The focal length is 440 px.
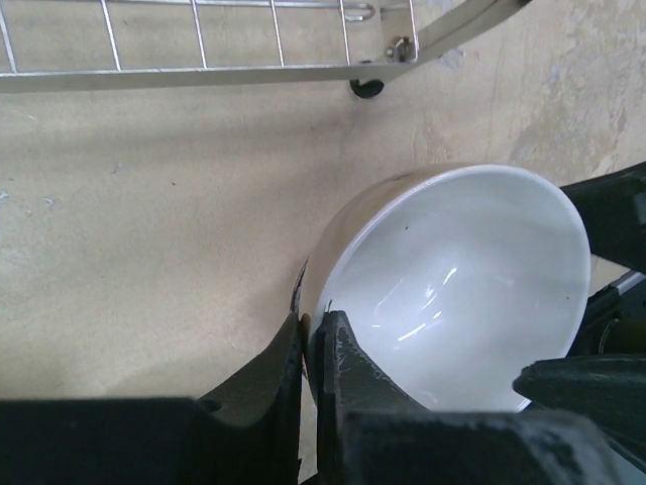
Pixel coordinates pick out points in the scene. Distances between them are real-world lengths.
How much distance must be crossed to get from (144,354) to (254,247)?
89mm

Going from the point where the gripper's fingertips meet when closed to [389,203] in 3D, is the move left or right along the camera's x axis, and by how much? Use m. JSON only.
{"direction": "right", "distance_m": 0.020}

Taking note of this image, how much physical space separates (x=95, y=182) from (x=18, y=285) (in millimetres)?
65

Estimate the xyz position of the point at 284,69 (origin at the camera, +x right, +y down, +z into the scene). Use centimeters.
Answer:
(-1.7, -7.7, 19.4)

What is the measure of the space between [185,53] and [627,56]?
387mm

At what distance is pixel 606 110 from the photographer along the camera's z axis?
37.9 centimetres

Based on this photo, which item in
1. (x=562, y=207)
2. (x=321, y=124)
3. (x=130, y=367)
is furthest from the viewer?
(x=321, y=124)

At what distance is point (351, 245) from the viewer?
0.125 meters

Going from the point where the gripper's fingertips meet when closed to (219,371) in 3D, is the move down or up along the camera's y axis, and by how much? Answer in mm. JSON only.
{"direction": "down", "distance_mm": 54}

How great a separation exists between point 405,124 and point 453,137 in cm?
4.3

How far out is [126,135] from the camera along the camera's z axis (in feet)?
0.791

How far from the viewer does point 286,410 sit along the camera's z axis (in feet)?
0.234

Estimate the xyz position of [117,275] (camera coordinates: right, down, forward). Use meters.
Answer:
(-0.114, 0.018, 0.246)

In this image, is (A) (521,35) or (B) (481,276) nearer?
(B) (481,276)

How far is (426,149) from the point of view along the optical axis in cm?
31.2

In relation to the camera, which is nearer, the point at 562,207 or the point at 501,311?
the point at 562,207

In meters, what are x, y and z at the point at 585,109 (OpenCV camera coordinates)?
(0.232, -0.117, 0.370)

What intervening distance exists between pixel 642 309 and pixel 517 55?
284 mm

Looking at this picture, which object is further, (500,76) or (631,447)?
(500,76)

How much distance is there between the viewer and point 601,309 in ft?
1.300

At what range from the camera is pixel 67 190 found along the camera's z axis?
0.233 m

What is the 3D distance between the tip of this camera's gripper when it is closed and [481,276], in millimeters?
79

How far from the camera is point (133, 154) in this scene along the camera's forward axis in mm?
243

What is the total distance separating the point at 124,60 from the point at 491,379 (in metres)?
0.244

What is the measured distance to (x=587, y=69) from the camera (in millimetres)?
365

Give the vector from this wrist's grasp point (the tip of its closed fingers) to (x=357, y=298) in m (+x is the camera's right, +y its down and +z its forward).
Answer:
(0.015, -0.004, 0.028)

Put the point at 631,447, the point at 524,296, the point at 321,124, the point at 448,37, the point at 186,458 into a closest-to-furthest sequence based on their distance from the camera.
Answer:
the point at 186,458 → the point at 631,447 → the point at 524,296 → the point at 448,37 → the point at 321,124
